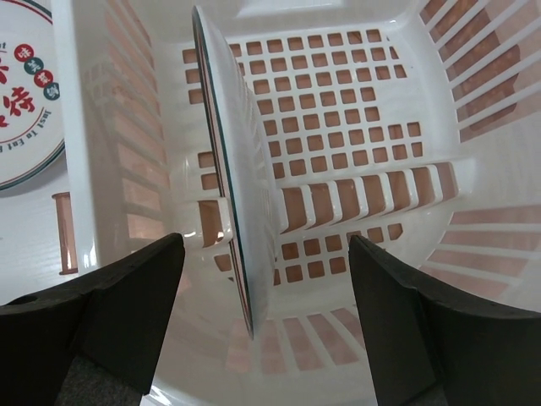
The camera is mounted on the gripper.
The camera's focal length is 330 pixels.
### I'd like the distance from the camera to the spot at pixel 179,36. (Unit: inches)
13 inches from the camera.

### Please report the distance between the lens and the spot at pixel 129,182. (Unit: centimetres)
Its depth is about 21 centimetres.

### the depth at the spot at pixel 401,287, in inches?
Approximately 3 inches.

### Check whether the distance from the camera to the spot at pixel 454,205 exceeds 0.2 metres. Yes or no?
Yes.

